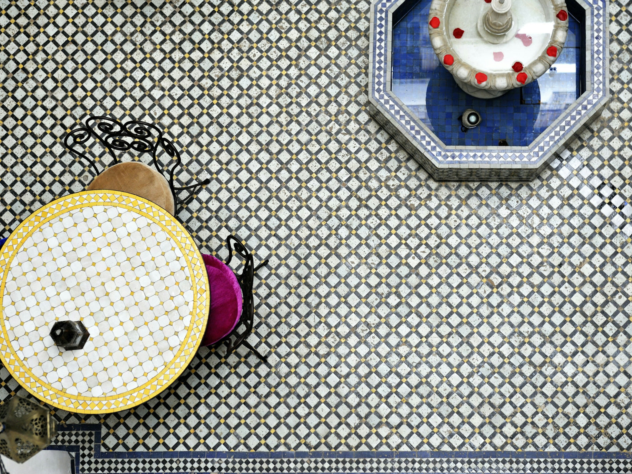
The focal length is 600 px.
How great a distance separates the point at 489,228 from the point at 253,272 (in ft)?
5.78

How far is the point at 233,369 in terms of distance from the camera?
438 centimetres

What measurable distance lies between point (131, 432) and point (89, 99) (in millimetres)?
2530

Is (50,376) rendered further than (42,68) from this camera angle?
No

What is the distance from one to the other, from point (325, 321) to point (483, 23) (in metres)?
2.36

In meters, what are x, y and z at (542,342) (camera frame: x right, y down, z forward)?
(1.64, 0.76, 4.33)

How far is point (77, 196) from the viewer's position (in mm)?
3683

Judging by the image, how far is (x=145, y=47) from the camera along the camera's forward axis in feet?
15.4

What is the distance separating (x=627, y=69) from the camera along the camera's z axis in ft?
14.8

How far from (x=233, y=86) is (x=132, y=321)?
202 centimetres

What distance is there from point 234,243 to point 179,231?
0.46 m

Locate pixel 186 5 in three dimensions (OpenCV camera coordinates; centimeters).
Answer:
(-101, -181, 471)

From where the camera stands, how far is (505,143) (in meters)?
4.43

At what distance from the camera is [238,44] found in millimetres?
4669

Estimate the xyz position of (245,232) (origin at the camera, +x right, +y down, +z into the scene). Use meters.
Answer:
(-0.53, -0.03, 4.50)

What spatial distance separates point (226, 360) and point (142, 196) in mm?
1320

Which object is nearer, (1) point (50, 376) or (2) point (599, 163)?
(1) point (50, 376)

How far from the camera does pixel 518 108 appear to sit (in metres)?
4.48

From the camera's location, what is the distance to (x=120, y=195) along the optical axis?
367 centimetres

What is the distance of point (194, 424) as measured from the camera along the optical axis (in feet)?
14.2
